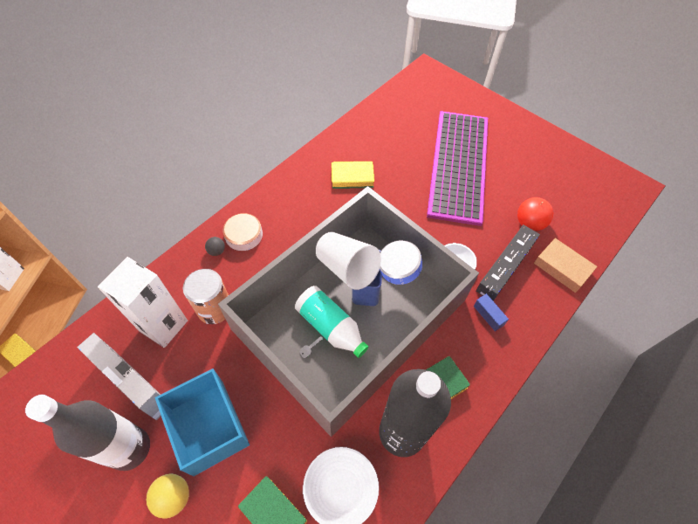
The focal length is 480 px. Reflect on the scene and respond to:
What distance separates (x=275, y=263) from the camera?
3.049 ft

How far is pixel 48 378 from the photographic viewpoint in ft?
3.046

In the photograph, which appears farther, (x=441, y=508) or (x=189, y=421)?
(x=441, y=508)

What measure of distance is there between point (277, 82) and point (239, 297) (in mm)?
1792

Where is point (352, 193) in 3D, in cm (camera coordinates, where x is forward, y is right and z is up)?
(117.3, 1.0, 16.8)

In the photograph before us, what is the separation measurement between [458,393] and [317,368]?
276 mm

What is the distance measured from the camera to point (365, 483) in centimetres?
83.1

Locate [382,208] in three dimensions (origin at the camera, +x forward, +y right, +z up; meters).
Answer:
(1.020, 0.072, 0.115)

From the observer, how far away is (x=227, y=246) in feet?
3.573

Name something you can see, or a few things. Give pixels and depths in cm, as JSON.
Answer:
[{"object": "box", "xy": [565, 265], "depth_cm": 104.2}, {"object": "bottle", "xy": [331, 320], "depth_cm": 92.7}]

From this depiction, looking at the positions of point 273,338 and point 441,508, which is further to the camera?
point 441,508

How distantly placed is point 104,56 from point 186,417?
231.2 centimetres

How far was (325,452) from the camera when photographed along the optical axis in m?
0.831

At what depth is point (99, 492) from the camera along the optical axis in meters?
0.828

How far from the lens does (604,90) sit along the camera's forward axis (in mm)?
2408

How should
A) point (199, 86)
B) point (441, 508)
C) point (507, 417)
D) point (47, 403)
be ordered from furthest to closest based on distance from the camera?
point (199, 86) > point (507, 417) > point (441, 508) > point (47, 403)

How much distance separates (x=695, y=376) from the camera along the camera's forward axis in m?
1.131

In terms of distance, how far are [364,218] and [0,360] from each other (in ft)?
4.639
